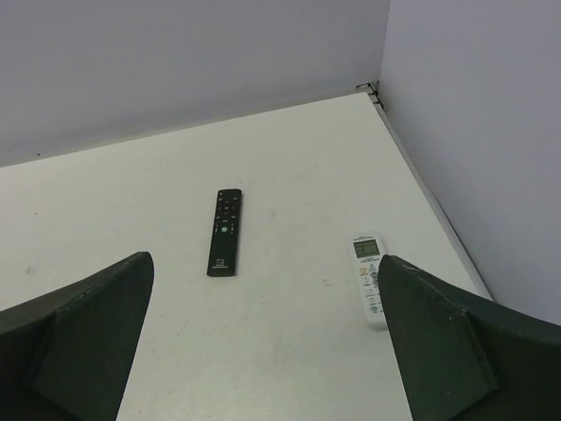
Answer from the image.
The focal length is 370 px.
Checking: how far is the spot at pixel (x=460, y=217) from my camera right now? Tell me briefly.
It's about 537 mm away.
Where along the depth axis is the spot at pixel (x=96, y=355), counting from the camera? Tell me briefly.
Its depth is about 99 mm.
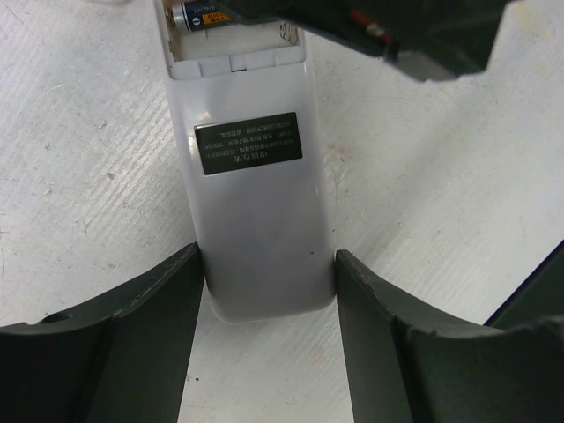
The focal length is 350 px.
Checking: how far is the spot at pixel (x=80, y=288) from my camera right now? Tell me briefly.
It's about 151 mm away.
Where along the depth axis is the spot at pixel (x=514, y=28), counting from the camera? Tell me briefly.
Its depth is about 146 mm.
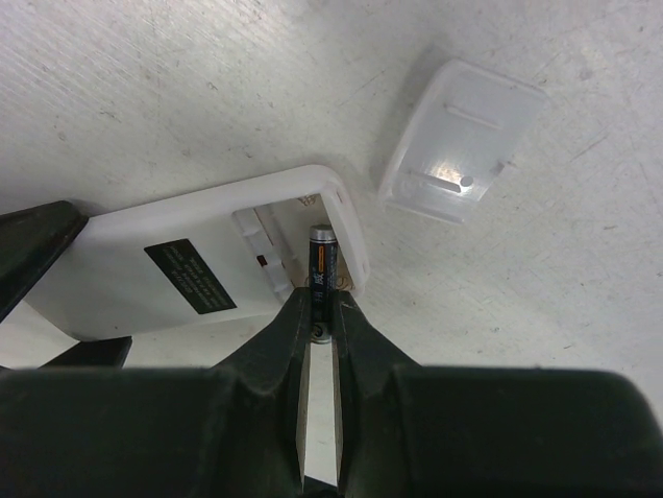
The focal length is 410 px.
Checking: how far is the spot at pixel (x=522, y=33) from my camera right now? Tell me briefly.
It's about 104 mm away.
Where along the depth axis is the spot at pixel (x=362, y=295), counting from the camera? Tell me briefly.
Its depth is about 173 mm.
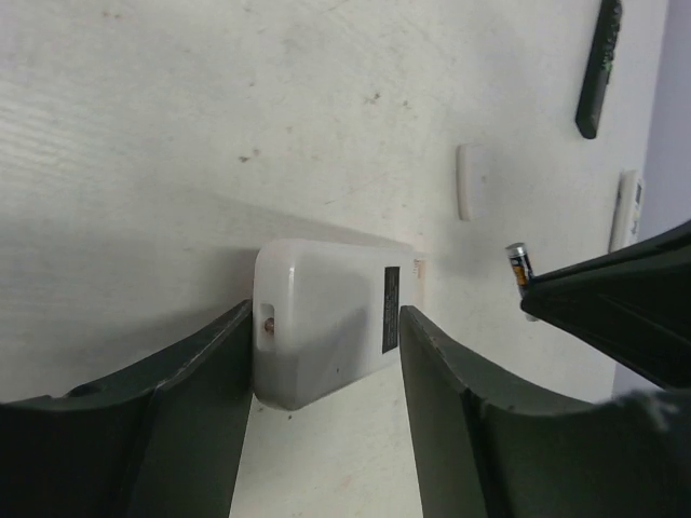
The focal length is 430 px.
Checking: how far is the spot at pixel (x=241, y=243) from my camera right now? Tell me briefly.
It's about 166 mm away.
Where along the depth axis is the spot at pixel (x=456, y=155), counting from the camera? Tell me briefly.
Its depth is about 270 mm.
